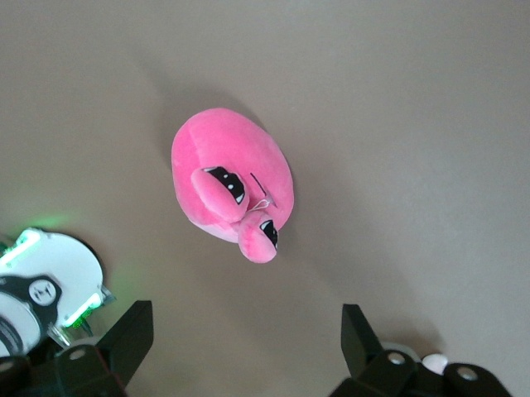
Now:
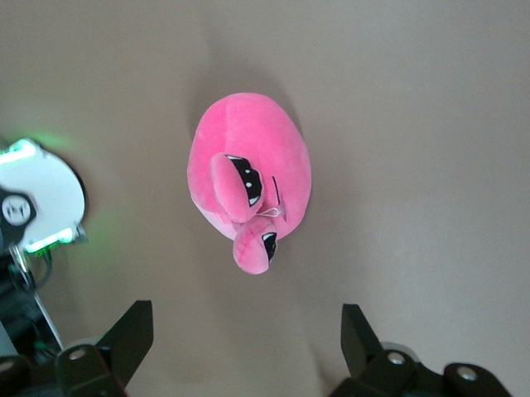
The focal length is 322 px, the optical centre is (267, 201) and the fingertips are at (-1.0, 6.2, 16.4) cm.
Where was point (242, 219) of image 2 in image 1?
[236, 217]
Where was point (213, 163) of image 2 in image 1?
[193, 179]
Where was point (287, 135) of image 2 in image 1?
[250, 133]
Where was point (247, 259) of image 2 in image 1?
[254, 250]
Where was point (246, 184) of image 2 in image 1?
[228, 187]
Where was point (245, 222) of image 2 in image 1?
[241, 220]
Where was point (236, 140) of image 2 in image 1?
[207, 154]
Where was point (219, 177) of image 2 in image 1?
[202, 189]
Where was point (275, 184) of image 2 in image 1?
[255, 179]
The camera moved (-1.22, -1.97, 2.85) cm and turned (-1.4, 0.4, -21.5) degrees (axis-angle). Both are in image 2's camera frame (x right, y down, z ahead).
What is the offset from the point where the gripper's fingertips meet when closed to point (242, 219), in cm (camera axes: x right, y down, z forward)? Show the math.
Match in image 1: (236, 217)
Lens distortion: small
Corrected for the turn = (236, 217) rotated by (1.4, -0.4, 21.5) degrees = (232, 196)
Parallax in y = 196 - 219 = -23 px
Pixels from centre = 196 - 201 = -5 px
Depth = (focal length * move down - pixels from centre * move ahead) / parallax = (322 * (-1.97) - (-5) * 2.85) / (-23) = (-634.34 - (-14.25)) / (-23) = -620.09 / (-23) = 27.0 cm
Right of the camera = (x - centre x) * depth / focal length = (242 - 267) * 27.0 / 322 = -2.1 cm
Down from the camera = (y - centre y) * depth / focal length = (219 - 201) * 27.0 / 322 = 1.5 cm
Offset = (right, down, depth) - fingertips = (-2.1, 1.5, 27.0) - (-1.0, 6.2, 16.4) = (-1.1, -4.7, 10.6) cm
Is that point where the fingertips would close? no
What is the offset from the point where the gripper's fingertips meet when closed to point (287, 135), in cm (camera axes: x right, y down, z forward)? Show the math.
Match in image 1: (250, 133)
Lens distortion: small
Corrected for the turn = (250, 133) rotated by (1.4, -0.4, 21.5) degrees = (275, 123)
Parallax in x = 275 - 287 = -12 px
Pixels from centre = 275 - 267 = 8 px
Depth = (focal length * move right - pixels from centre * move ahead) / parallax = (322 * (-1.22) - 8 * 2.85) / (-12) = (-392.84 - 22.8) / (-12) = -415.64 / (-12) = 34.6 cm
Right of the camera = (x - centre x) * depth / focal length = (287 - 267) * 34.6 / 322 = 2.1 cm
Down from the camera = (y - centre y) * depth / focal length = (135 - 201) * 34.6 / 322 = -7.1 cm
Offset = (right, down, depth) - fingertips = (2.1, -7.1, 34.6) - (-1.0, 6.2, 16.4) = (3.1, -13.3, 18.2) cm
Is that point where the fingertips would close? no
